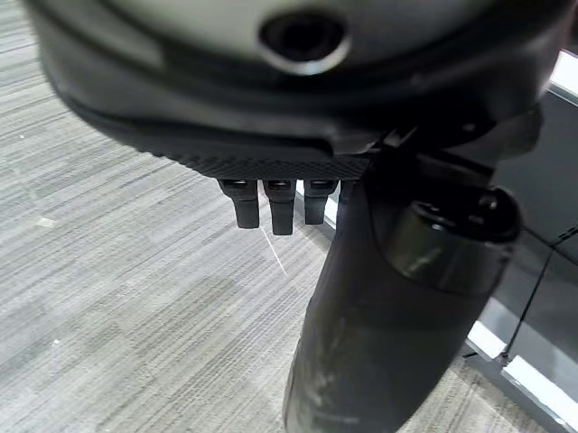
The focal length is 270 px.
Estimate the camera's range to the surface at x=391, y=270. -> Estimated at 0.060 m.
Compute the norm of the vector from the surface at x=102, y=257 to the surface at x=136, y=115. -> Close to 0.652 m.
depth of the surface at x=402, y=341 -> The camera is 0.066 m from the surface at x=402, y=341.
